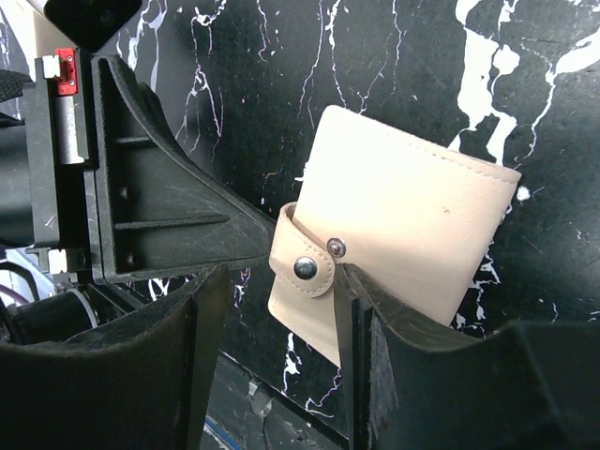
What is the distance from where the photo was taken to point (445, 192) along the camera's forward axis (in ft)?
0.396

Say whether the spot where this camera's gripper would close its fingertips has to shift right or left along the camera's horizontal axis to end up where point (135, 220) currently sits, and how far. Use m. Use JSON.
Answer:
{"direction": "left", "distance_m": 0.066}

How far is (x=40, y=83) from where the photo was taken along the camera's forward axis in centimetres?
14.4

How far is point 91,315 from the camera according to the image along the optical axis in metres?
0.340

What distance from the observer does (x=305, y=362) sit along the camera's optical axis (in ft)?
0.662

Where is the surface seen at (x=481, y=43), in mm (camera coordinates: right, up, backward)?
(60, 61, -120)

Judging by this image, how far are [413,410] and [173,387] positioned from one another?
0.051 metres

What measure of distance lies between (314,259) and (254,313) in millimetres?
87

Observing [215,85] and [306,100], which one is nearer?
[306,100]

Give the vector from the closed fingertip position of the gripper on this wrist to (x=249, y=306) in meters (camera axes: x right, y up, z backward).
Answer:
(-0.022, -0.030, -0.072)

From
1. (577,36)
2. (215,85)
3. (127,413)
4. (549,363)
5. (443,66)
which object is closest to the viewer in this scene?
(549,363)

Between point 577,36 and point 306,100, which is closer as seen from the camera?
point 577,36

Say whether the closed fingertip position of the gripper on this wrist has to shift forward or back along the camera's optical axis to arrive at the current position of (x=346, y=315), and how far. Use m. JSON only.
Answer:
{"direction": "back", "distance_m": 0.030}

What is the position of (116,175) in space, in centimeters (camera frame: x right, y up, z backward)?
(-8.0, 2.3, -15.9)

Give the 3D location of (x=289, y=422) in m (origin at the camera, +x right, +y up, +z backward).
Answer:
(-0.007, -0.119, -0.224)

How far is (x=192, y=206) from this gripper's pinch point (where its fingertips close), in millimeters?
54

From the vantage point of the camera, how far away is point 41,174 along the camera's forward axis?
14.3cm

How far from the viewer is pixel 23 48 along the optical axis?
6.01 inches

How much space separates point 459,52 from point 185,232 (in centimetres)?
13.2

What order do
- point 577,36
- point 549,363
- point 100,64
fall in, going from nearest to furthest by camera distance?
1. point 549,363
2. point 577,36
3. point 100,64

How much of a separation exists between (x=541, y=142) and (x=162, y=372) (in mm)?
125

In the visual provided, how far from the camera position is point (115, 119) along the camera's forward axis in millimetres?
160

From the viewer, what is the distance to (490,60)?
119mm

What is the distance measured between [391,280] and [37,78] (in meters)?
0.160

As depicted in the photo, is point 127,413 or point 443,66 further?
point 443,66

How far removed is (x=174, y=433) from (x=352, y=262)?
86 mm

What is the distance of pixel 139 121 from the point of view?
0.158 m
